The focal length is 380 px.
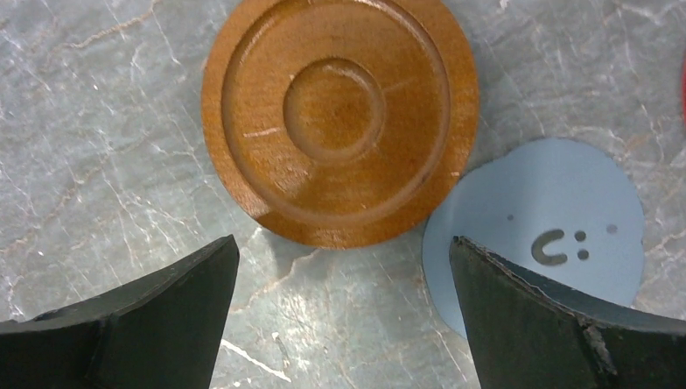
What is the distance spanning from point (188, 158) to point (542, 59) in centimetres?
15.1

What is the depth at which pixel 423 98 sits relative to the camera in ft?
0.47

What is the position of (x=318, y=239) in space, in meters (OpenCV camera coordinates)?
(-0.010, 0.019, 0.155)

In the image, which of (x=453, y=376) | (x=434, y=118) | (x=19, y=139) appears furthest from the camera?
(x=19, y=139)

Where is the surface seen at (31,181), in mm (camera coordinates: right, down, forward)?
(-156, -6, 189)

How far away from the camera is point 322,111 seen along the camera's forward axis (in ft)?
0.50

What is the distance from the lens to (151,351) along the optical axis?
0.278 feet

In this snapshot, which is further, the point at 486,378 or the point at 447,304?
the point at 447,304

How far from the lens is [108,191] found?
182 mm

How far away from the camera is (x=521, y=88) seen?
143 mm

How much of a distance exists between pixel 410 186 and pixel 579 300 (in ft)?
0.25

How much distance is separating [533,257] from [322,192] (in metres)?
0.09

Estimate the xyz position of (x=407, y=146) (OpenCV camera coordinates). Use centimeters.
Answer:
(2.5, -1.8, 14.6)

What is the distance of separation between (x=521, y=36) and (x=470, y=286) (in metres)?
0.09

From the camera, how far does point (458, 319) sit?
15.8 centimetres

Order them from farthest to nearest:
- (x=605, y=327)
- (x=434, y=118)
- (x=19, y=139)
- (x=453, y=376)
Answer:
(x=19, y=139), (x=453, y=376), (x=434, y=118), (x=605, y=327)

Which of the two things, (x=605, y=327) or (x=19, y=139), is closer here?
(x=605, y=327)

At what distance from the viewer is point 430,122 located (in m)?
0.14

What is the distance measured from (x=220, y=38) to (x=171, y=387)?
0.12m

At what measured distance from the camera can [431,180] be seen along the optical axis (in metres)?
0.14

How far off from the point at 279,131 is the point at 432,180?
6.4 cm

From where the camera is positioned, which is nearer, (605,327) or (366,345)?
(605,327)

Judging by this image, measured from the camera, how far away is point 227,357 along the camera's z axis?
0.18 m
